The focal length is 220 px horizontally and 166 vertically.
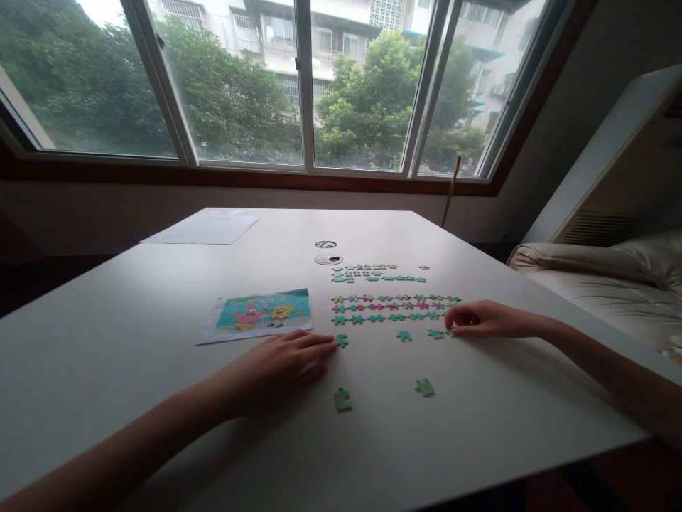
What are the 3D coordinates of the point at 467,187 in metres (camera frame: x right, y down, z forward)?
(1.059, -0.753, 1.697)

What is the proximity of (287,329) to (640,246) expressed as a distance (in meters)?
2.214

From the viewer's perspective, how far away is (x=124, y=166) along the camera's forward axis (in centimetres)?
149.0

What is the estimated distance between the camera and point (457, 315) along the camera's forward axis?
32.0 centimetres

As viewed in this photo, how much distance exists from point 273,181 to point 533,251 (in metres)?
1.764

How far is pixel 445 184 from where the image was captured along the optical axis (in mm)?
1576

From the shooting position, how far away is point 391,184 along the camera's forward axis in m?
1.517

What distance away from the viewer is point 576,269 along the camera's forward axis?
1.116 m

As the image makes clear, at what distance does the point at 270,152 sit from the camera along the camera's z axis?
6381 mm

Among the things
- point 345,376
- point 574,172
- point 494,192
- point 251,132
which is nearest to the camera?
point 345,376

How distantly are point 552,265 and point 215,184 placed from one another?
7.342ft

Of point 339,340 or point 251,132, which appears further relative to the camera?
point 251,132

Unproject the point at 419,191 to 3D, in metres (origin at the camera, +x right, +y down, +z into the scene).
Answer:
(0.611, -0.660, 1.599)

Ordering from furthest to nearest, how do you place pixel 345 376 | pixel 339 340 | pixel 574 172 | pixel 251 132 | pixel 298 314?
pixel 251 132 → pixel 574 172 → pixel 298 314 → pixel 339 340 → pixel 345 376

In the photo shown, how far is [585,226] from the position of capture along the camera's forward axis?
53.40 inches

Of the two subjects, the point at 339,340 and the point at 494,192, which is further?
the point at 494,192

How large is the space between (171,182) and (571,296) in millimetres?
2486

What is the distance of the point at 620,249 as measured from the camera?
1184 millimetres

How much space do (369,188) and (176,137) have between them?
119.4cm

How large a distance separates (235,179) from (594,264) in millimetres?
2305

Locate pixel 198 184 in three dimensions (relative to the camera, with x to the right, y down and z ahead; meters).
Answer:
(-0.945, -0.644, 1.559)

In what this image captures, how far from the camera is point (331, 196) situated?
1.617 metres
